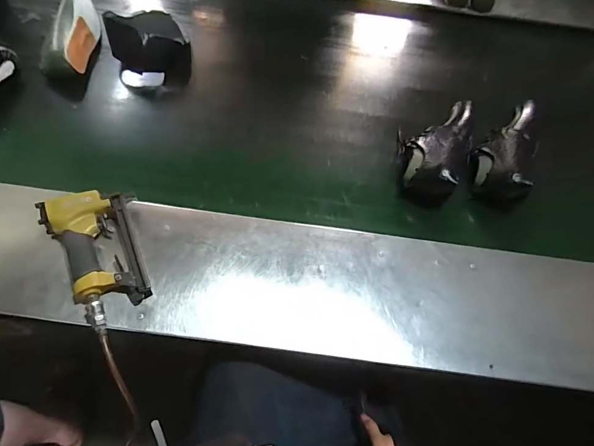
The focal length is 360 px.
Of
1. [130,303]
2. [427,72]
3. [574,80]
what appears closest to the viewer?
[130,303]

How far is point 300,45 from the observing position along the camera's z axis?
51.76 inches

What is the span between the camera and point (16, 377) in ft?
3.084

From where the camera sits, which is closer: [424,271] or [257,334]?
[257,334]

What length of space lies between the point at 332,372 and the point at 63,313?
0.456 meters

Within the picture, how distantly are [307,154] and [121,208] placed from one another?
1.191 ft

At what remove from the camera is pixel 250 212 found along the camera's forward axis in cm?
66.2

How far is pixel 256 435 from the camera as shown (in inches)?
20.53

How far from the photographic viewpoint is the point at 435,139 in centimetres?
73.5

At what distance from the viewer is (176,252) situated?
567 millimetres

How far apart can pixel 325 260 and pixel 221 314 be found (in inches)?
7.50

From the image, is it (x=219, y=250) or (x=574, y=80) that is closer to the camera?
(x=219, y=250)

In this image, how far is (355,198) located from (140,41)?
0.574 meters

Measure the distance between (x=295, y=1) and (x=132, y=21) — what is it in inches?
23.66

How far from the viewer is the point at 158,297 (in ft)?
1.723

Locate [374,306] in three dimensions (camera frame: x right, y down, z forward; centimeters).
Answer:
(12.0, 13.2, 57.3)

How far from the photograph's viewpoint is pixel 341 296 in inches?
22.63

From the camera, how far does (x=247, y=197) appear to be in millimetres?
671

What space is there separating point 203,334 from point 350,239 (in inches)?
11.52

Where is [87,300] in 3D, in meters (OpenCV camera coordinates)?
(-0.308, 0.114, 0.495)

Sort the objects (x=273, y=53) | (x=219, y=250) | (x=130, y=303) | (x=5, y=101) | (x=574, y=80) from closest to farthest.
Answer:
(x=130, y=303) < (x=219, y=250) < (x=5, y=101) < (x=574, y=80) < (x=273, y=53)

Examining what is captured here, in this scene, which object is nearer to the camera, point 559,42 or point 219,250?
point 219,250

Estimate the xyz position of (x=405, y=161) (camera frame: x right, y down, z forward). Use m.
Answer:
(0.215, -0.121, 0.762)
